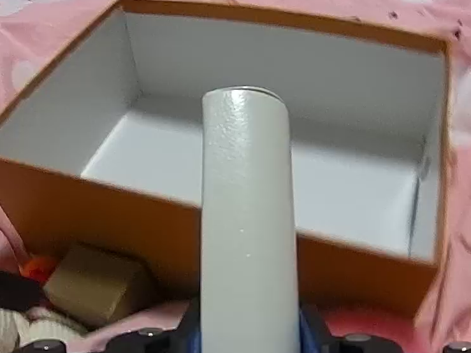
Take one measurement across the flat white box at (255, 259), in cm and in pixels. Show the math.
True size ≈ 2.6 cm
Edges: (200, 261), (296, 259)
Apparent size = √((296 − 200)² + (261 − 259)²) = 96 px
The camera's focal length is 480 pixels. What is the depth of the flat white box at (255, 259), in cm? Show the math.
Distance = focal length × true size / apparent size = 480 × 2.6 / 96 = 13.0 cm
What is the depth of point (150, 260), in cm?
29.2
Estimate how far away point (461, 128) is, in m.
0.428
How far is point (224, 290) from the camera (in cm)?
12.1
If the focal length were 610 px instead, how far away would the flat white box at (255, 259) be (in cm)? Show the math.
Distance = focal length × true size / apparent size = 610 × 2.6 / 96 = 16.5 cm
